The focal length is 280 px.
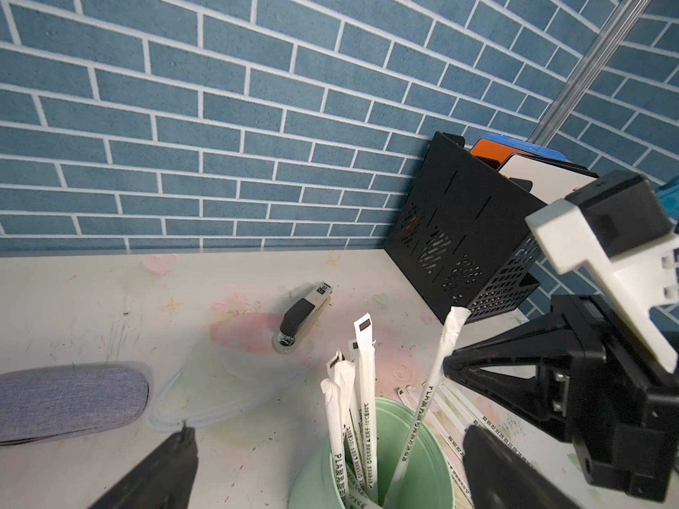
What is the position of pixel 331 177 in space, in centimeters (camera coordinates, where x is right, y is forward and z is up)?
(-1.8, 57.3, 13.9)

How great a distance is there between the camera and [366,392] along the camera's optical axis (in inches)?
6.93

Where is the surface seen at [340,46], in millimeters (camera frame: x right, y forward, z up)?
(0, 440, 285)

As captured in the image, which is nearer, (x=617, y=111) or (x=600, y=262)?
(x=600, y=262)

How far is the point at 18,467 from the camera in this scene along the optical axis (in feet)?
0.804

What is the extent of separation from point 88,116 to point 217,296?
0.280m

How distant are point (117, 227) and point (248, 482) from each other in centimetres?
42.0

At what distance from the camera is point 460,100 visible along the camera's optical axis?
0.583 meters

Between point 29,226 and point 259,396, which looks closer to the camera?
point 259,396

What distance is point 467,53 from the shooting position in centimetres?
52.8

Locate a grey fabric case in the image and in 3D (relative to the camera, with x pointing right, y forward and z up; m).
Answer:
(40, 404), at (-0.303, 0.268, -0.141)

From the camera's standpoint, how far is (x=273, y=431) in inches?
13.48

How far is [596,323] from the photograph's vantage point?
17.6cm

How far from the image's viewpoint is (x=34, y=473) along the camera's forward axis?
0.246 m

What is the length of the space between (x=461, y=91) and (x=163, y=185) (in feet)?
1.829

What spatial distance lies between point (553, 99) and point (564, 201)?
0.690 m

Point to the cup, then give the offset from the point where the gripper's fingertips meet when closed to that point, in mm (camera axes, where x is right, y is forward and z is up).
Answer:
[419, 462], offset (69, 135, -104)

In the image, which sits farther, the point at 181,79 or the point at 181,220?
the point at 181,220

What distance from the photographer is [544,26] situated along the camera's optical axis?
1.818 feet
